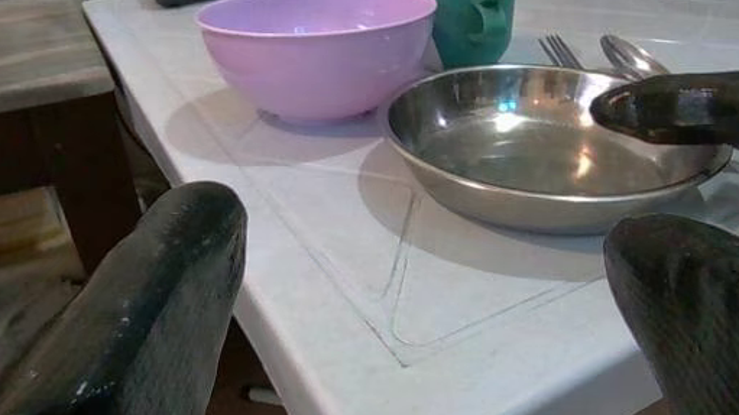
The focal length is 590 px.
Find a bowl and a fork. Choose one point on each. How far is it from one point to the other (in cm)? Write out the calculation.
Bowl: pixel (323, 52), depth ≈ 29.6 cm
Fork: pixel (554, 45), depth ≈ 40.7 cm
Offset in the image plane ≈ 14.9 cm
Depth offset = 40.7 - 29.6 = 11.1 cm
Straight-line distance = √(offset in the image plane² + depth offset²) = √(14.9² + 11.1²) = 18.6 cm
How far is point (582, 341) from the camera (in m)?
0.20
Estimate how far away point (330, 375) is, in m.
0.19
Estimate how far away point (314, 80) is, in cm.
30.8
